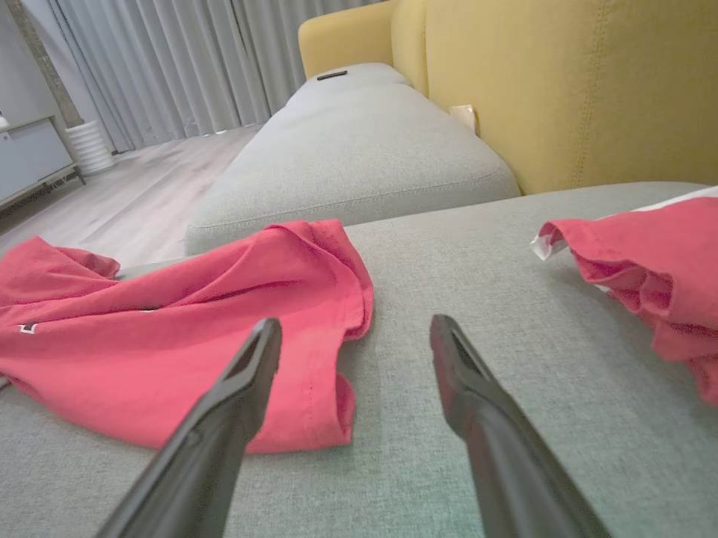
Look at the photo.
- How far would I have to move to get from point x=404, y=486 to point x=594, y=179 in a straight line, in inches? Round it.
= 20
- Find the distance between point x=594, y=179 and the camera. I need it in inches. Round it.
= 20
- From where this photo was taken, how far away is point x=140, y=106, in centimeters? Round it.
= 342
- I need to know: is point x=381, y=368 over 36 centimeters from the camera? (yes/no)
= no
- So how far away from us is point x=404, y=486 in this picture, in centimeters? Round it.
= 15
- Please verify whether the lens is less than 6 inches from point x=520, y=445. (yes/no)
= yes
